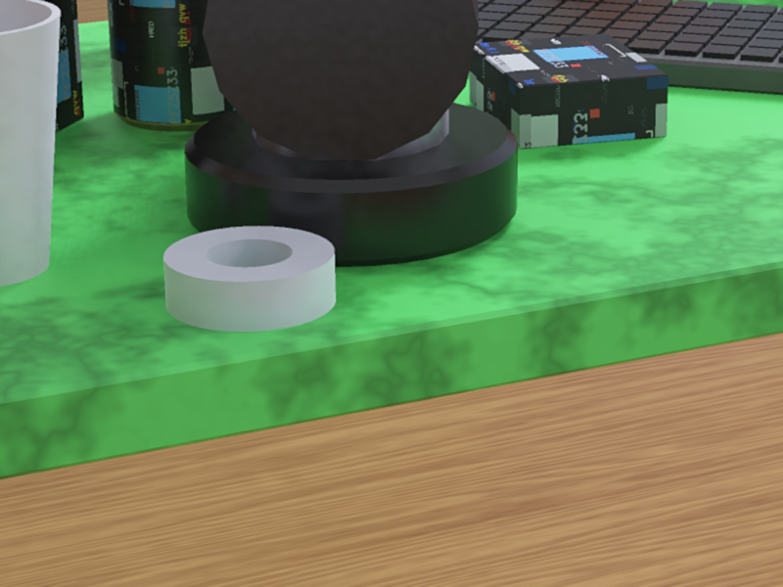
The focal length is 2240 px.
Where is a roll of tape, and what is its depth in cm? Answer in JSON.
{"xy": [250, 279], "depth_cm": 79.5}
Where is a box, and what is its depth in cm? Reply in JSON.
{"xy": [570, 90], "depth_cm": 100.6}
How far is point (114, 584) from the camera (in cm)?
246.6
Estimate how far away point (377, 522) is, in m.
2.602
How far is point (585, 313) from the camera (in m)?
0.830
